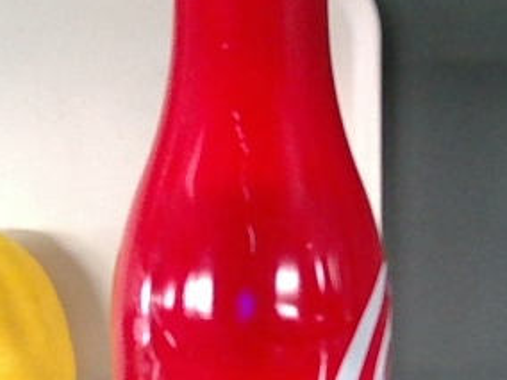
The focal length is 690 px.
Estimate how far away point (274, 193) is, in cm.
10.5
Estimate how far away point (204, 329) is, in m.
0.103
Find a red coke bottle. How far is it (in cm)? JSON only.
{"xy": [252, 286], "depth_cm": 10.3}
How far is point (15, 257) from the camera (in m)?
0.249
